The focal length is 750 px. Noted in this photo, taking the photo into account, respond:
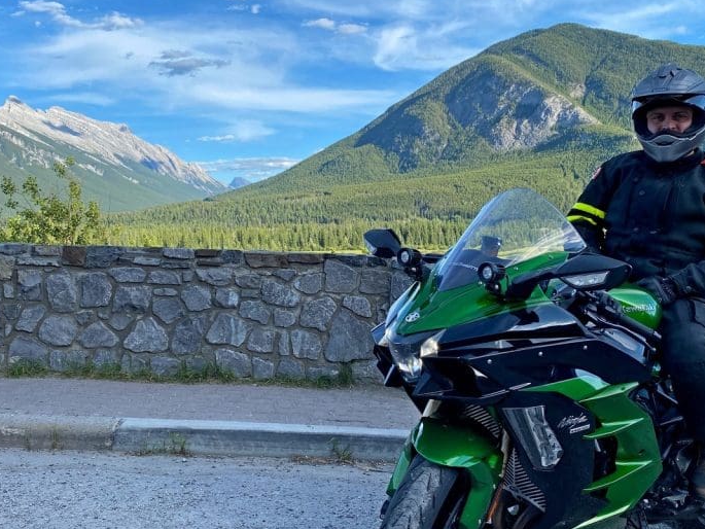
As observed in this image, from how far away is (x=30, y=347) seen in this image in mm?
6575

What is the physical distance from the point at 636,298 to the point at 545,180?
7861 centimetres

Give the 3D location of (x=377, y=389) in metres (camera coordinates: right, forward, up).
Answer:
(0.21, 6.56, -1.09)

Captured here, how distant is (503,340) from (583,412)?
0.44m

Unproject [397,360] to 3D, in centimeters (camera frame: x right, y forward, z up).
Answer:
(16, 264, -34)

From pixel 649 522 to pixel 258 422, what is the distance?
8.98ft

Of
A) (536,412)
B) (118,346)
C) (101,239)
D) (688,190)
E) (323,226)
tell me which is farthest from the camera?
(101,239)

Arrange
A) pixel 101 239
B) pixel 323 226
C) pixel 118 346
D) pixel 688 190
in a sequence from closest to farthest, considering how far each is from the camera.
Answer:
1. pixel 688 190
2. pixel 118 346
3. pixel 323 226
4. pixel 101 239

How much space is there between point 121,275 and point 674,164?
470 centimetres

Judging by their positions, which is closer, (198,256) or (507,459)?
(507,459)

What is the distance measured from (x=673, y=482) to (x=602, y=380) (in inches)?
37.2

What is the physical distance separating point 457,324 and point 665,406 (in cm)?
128

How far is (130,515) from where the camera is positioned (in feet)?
12.9

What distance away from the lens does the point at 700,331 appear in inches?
125

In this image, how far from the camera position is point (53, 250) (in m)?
6.56

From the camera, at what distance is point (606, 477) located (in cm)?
286

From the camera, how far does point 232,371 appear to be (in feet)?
21.8

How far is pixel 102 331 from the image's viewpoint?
659 cm

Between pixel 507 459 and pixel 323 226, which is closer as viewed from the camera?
pixel 507 459

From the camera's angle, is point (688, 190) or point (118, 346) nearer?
point (688, 190)

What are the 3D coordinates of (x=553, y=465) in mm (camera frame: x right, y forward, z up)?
(704, 2679, -708)

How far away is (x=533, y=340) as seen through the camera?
258cm

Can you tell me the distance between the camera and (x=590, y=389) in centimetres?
271
